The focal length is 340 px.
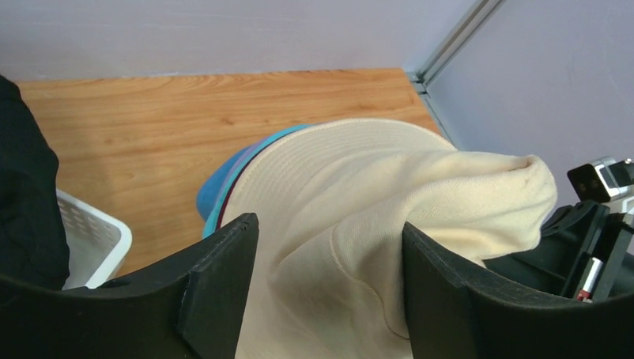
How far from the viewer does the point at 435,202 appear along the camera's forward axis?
144mm

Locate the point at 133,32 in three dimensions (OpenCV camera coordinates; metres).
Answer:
(-0.218, -0.175, 0.410)

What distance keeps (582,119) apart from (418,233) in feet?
1.87

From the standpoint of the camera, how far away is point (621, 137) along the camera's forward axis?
48.8cm

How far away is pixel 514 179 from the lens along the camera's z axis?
0.522ft

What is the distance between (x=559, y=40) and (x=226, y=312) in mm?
651

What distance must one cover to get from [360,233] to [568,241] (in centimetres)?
25.2

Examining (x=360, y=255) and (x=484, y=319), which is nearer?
(x=484, y=319)

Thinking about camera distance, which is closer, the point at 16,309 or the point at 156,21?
the point at 16,309

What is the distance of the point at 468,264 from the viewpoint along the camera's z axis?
0.09 m

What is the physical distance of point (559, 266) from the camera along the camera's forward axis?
11.36 inches

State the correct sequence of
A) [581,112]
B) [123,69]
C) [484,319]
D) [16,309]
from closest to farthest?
[16,309] → [484,319] → [123,69] → [581,112]

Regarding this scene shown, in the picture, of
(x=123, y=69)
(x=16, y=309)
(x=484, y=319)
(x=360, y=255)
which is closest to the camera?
(x=16, y=309)

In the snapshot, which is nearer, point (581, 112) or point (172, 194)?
point (172, 194)

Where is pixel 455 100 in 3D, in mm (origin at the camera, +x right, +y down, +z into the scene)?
(296, -167, 718)

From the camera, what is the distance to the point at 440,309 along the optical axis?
8.8 centimetres

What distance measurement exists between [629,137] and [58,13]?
745 millimetres

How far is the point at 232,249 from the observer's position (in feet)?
0.38

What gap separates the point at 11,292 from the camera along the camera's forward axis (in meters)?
0.04

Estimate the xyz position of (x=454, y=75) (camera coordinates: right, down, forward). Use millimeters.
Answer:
(289, -218, 706)

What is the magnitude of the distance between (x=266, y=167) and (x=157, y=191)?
0.777 ft

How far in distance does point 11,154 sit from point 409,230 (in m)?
0.28

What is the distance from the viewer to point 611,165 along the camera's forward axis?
0.31 metres
